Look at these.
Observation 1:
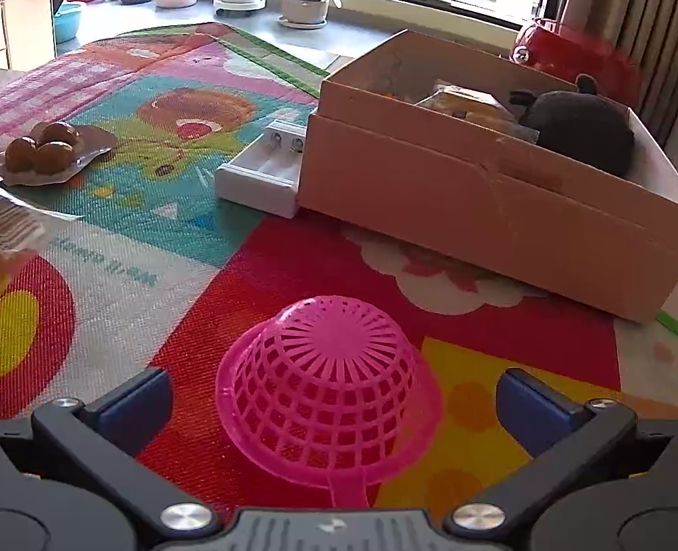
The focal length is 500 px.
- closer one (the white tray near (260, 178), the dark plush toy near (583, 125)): The white tray
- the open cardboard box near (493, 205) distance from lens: 8.6 in
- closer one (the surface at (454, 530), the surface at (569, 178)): The surface at (454, 530)
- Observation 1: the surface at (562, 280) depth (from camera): 9.0 in
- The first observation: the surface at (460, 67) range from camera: 14.0 in
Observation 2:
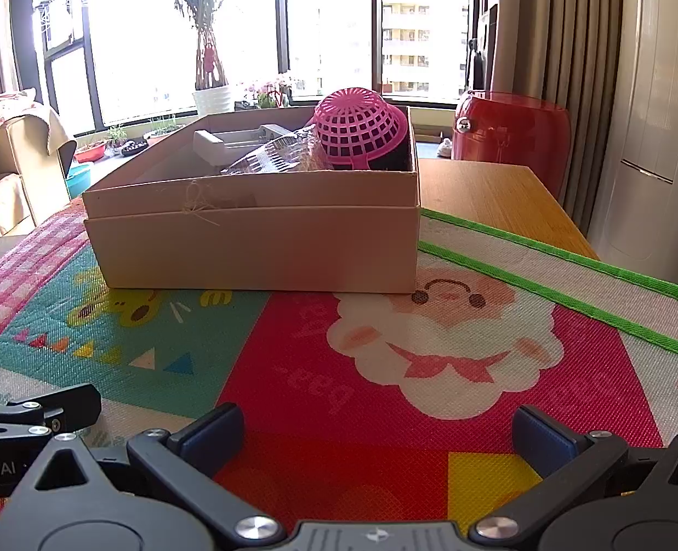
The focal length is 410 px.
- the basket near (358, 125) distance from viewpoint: 10.9 in
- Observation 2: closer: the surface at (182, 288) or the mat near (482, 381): The mat near (482, 381)
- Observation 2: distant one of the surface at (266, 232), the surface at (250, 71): The surface at (250, 71)
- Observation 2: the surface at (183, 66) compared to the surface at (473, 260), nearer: The surface at (473, 260)
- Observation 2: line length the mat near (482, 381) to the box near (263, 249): 4.9 in
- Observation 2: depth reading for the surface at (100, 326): 8.2 in
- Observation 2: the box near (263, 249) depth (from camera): 8.2 in
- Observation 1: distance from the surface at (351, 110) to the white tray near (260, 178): 2.5 in
